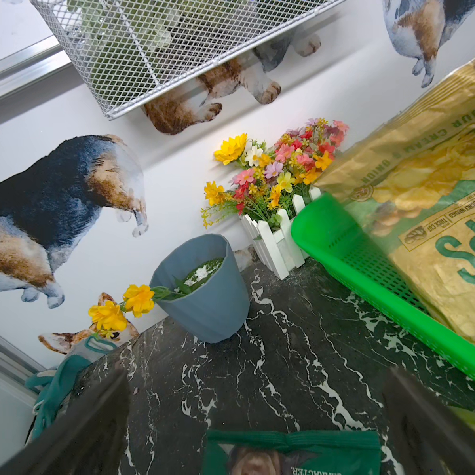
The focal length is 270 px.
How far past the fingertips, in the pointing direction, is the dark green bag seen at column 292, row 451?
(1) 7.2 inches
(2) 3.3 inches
2
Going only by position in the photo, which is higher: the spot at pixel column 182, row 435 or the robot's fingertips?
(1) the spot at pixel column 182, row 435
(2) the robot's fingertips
2
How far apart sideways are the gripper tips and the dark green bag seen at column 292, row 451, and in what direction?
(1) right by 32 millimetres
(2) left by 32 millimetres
1
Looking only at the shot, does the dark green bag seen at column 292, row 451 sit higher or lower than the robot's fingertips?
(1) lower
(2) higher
1
